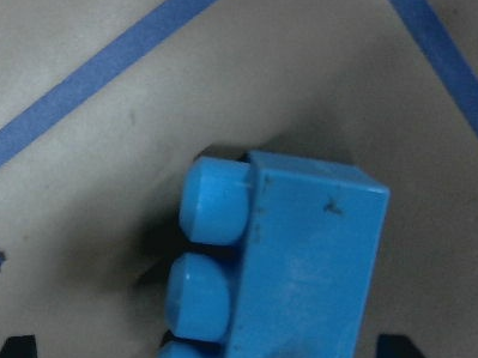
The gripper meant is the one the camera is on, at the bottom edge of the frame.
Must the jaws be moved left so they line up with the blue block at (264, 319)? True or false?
False.

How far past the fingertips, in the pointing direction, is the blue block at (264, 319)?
Around 0.007 metres to go.

